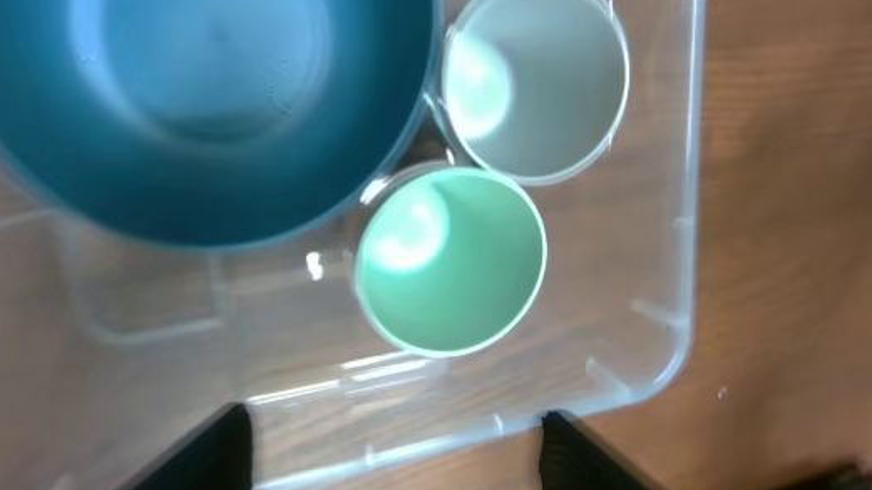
Operator: How far are you from the large blue bowl at pixel <181, 77>? Measure from the fingertips.
(1) 1564 mm
(2) 416 mm
(3) 807 mm
(4) 214 mm
Robot: 4
Operator: To grab the green cup at pixel <451, 261>, do I steer left or right?
(1) left
(2) right
Robot: 2
Operator: How far would my fingertips travel in a straight line to get to the pale blue cup at pixel <533, 77>?
(1) 125 mm
(2) 217 mm
Robot: 2
Operator: What's the approach distance from the fingertips to the green cup at pixel <451, 261>?
(1) 1954 mm
(2) 197 mm
(3) 423 mm
(4) 910 mm
Robot: 2
